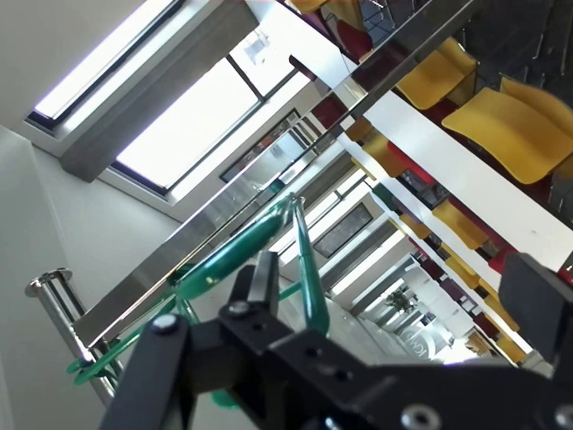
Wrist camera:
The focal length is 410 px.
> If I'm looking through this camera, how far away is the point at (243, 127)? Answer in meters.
4.82
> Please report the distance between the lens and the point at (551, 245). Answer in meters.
1.75
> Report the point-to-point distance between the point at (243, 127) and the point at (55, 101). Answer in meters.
1.88
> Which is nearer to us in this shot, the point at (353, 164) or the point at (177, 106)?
point at (177, 106)
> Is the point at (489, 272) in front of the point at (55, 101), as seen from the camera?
Yes
